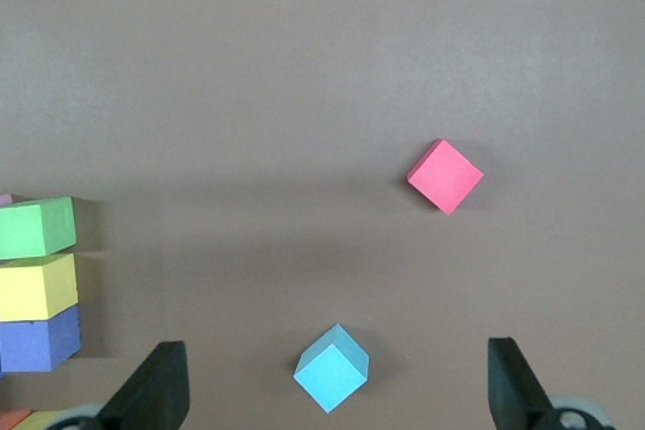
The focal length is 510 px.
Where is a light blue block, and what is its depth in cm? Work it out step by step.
Position in the image: (333, 365)
Endpoints: (307, 391), (358, 346)
Apparent size = sqrt((358 - 307)**2 + (391 - 346)**2) = 68 px
Physical size ~ 7.6 cm
Distance = focal length * physical size / apparent size = 510 * 7.6 / 68 = 57.0 cm
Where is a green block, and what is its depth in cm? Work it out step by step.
Position in the image: (31, 229)
Endpoints: (30, 202), (36, 256)
Apparent size = sqrt((36 - 30)**2 + (256 - 202)**2) = 54 px
Physical size ~ 6.0 cm
Distance = focal length * physical size / apparent size = 510 * 6.0 / 54 = 56.7 cm
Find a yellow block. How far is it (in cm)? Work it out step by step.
Position in the image: (33, 289)
Endpoints: (32, 259), (39, 319)
Apparent size = sqrt((39 - 32)**2 + (319 - 259)**2) = 60 px
Physical size ~ 6.9 cm
Distance = focal length * physical size / apparent size = 510 * 6.9 / 60 = 58.6 cm
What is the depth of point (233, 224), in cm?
62.6
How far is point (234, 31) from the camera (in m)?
0.610
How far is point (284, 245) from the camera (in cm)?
62.5
